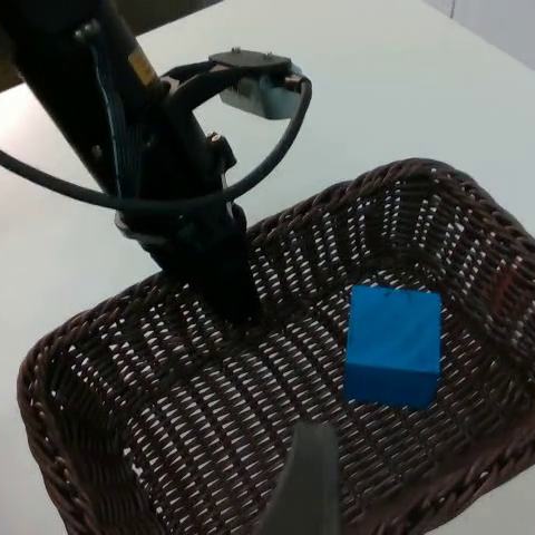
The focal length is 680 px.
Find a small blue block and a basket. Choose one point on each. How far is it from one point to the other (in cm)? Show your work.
Small blue block: at (399, 372), depth ≈ 44.1 cm
Basket: at (161, 409), depth ≈ 50.3 cm
Gap across the image ≈ 16.9 cm
Depth gap = 50.3 − 44.1 = 6.2 cm
Straight-line distance = √(gap across the image² + depth gap²) = √(16.9² + 6.2²) = 18.0 cm
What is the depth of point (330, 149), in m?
0.713
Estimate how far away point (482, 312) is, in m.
0.511
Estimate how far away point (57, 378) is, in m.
0.428
